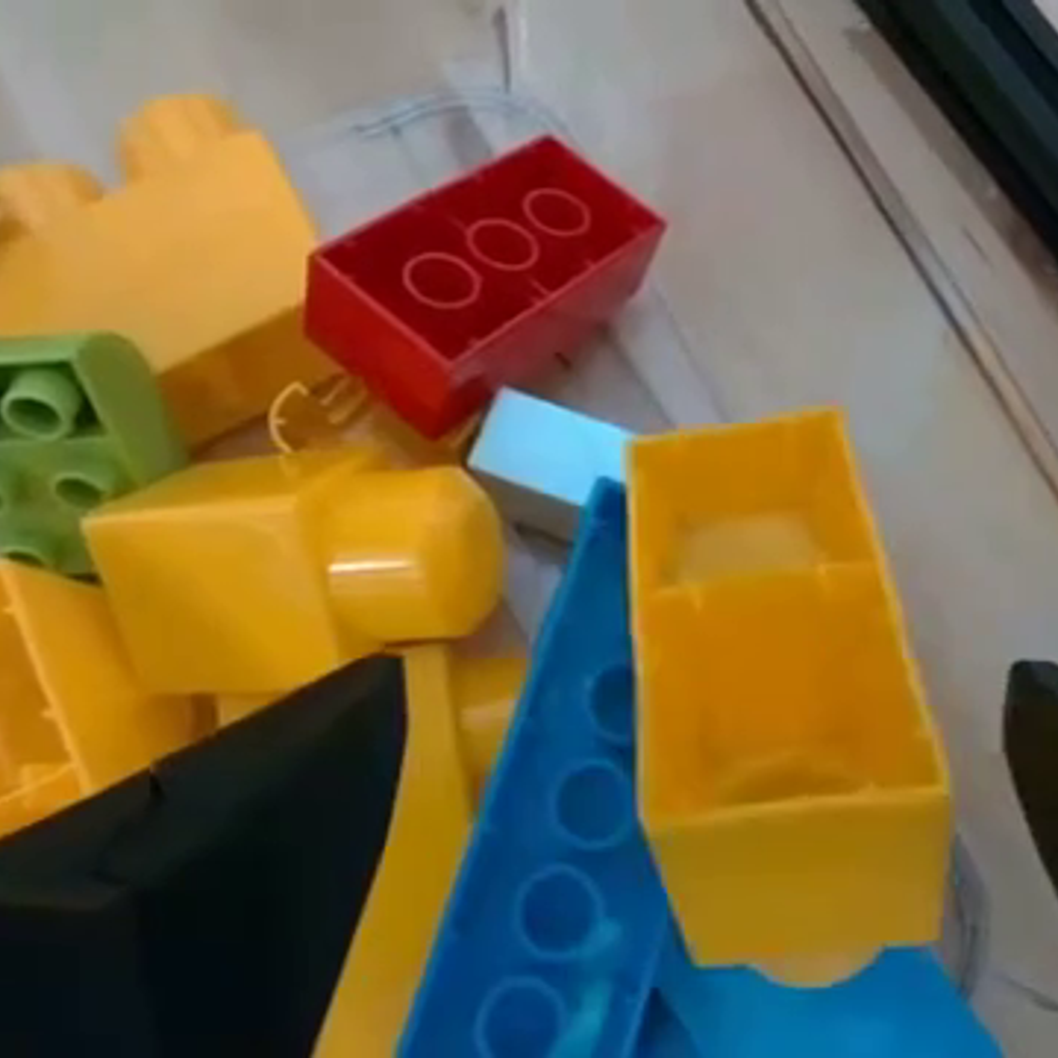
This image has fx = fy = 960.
<question>From the camera's view, to catch the long blue block at pixel [577, 853] before it topples sideways into the yellow block at pixel [765, 662], put the support on its left or right side?</question>
<answer>right</answer>
<question>In a copy of this image mirrored top-to-bottom, is the long blue block at pixel [577, 853] to the right or left of the yellow block at pixel [765, 662]?</question>
<answer>left</answer>
